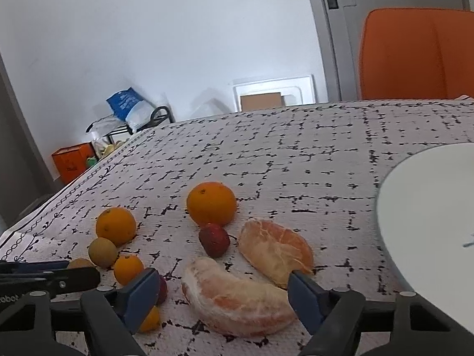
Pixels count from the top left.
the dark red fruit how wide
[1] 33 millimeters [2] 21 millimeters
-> 2
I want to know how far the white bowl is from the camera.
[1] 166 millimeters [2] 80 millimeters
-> 1
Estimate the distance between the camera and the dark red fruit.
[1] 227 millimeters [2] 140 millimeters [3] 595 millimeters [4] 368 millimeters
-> 1
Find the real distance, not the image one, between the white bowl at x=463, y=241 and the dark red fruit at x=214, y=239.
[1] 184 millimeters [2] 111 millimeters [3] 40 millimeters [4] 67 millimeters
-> 1
